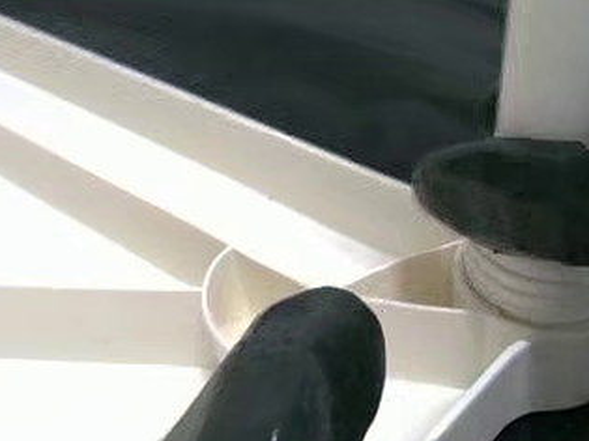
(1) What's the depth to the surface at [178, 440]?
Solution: 0.069 m
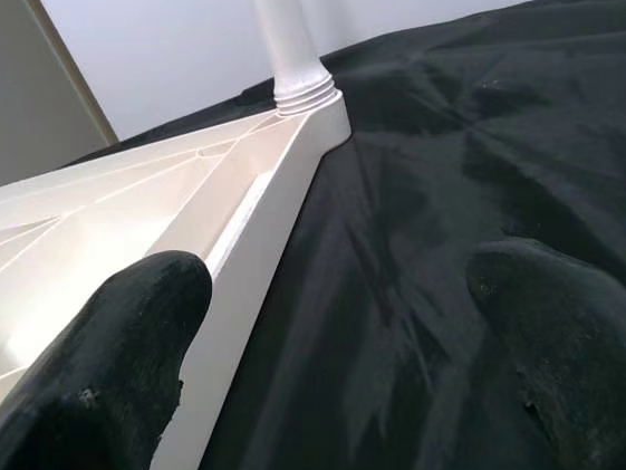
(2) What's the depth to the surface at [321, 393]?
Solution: 0.163 m
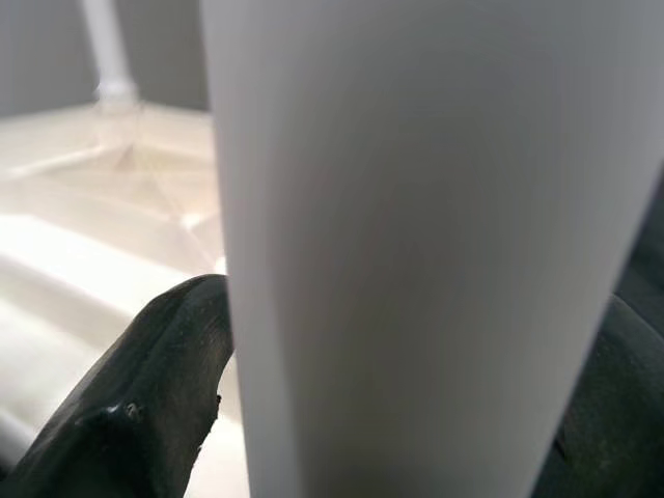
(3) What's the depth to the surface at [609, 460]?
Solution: 0.063 m
